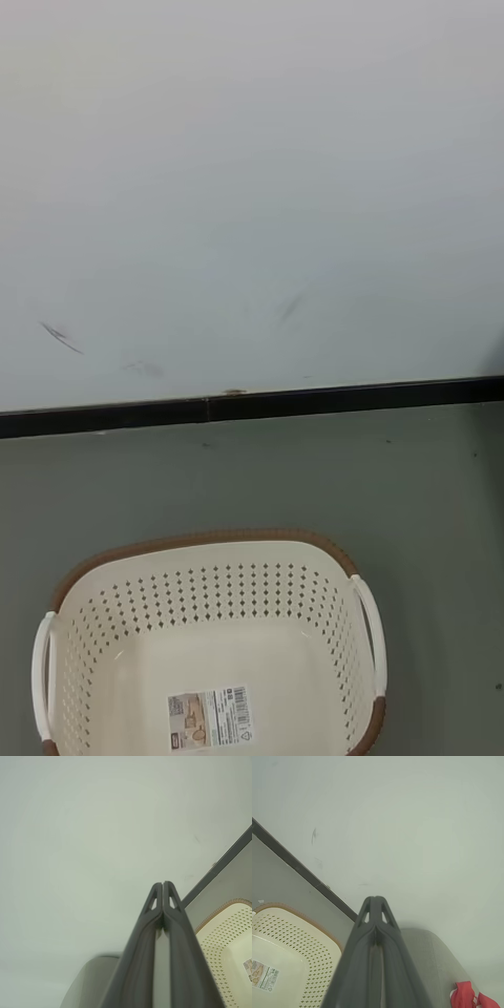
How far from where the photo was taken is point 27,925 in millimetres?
841

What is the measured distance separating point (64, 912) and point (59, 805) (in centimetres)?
46.4

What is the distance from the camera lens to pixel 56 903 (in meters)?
0.763

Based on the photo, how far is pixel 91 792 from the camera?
0.449m

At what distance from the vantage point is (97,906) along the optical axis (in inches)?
31.05

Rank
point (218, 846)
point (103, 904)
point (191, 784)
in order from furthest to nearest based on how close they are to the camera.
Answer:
point (103, 904), point (218, 846), point (191, 784)

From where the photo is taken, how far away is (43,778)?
1.384 feet

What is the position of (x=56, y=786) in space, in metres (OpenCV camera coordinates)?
(-0.165, -0.228, 0.433)

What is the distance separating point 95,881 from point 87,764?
0.389 m

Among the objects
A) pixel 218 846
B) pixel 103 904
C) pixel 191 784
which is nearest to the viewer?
pixel 191 784

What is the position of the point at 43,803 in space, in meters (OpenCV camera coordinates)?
(-0.204, -0.196, 0.460)

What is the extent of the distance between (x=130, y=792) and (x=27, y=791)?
24.9 cm

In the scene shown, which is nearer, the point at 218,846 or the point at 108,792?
the point at 108,792

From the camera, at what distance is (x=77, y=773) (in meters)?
0.419

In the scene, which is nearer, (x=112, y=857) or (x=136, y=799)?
(x=136, y=799)

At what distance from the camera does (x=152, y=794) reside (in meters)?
0.448

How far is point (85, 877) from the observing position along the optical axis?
26.46 inches

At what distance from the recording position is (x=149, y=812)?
0.486 meters

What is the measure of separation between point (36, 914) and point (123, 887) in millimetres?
402

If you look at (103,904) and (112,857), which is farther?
(103,904)

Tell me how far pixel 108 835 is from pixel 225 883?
1.399 feet

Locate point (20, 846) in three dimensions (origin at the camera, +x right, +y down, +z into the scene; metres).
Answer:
(-0.304, -0.104, 0.547)

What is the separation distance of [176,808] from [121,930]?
0.662 metres
